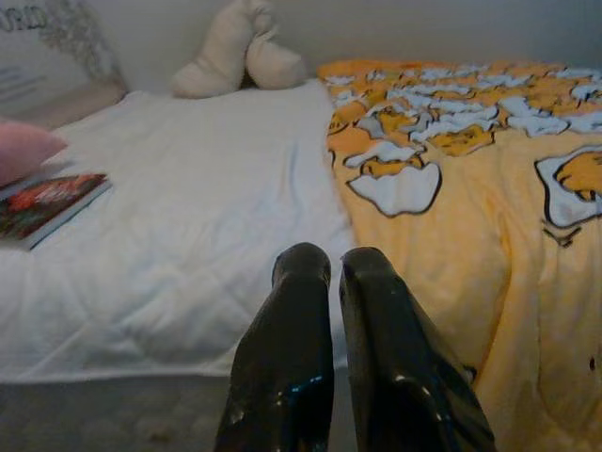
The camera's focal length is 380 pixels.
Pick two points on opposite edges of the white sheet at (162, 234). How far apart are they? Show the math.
Actual span: about 40.5 cm
Endpoints: (41, 242), (347, 222)
Span in pixels = sqrt((347 - 41)^2 + (242 - 222)^2) = 307 px
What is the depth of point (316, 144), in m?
0.741
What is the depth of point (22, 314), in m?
0.432
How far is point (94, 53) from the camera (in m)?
1.335
